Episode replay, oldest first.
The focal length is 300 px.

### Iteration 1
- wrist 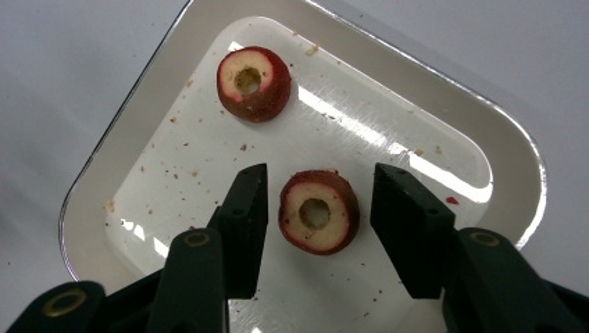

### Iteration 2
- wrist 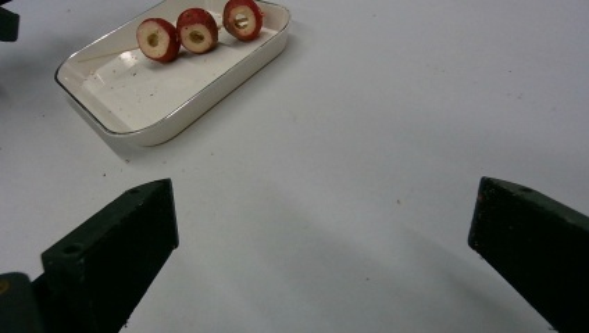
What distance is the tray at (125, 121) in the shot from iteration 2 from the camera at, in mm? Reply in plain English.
Roughly 203 mm from the viewpoint.

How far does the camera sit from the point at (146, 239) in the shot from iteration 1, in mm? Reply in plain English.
Estimated at 141 mm.

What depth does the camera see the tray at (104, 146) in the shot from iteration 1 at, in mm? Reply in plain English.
131 mm or so.

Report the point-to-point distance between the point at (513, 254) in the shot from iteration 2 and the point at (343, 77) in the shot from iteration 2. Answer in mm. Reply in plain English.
About 141 mm apart.

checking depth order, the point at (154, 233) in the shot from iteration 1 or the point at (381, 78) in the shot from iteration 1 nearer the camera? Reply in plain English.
Pretty sure it's the point at (381, 78) in the shot from iteration 1.

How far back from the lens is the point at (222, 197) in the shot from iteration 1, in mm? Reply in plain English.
It's 133 mm away.

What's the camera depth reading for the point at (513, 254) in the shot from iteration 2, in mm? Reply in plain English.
Roughly 75 mm from the viewpoint.

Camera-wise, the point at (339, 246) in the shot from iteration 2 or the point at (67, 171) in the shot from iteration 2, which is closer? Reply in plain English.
The point at (339, 246) in the shot from iteration 2.

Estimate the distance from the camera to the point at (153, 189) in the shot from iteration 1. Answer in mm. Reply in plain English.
Estimated at 142 mm.

